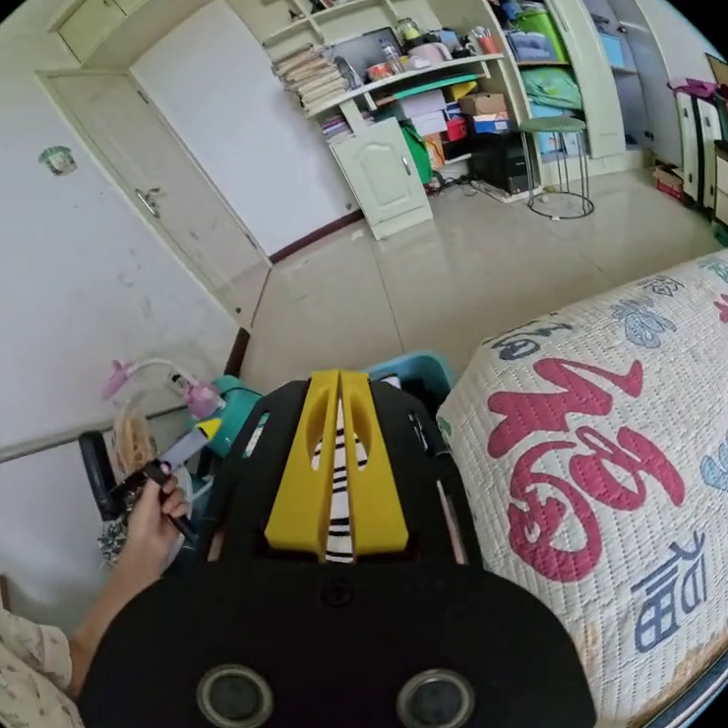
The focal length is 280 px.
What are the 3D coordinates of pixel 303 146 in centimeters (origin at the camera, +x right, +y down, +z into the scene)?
(-53.1, -209.2, 217.0)

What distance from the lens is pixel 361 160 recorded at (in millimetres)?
1838

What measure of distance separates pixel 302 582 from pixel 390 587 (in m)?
0.017

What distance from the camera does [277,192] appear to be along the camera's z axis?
246.8 cm

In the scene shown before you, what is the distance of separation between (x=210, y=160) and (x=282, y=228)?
108.4 cm

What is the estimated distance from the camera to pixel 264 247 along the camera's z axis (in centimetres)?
288.2

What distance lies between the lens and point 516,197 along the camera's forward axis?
74.70 inches

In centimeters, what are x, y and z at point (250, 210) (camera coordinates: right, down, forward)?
(-116.6, -164.6, 254.9)

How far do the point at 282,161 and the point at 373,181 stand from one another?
104.0cm

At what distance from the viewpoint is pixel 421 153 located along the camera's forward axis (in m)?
1.963

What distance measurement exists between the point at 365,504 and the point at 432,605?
0.101 feet

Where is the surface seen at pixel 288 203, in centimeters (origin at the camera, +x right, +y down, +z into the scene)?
(-74.9, -167.8, 256.4)

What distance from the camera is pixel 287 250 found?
9.703 ft

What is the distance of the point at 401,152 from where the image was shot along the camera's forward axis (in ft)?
5.930

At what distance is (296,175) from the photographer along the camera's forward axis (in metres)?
2.373

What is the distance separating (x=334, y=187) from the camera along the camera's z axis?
8.234 ft
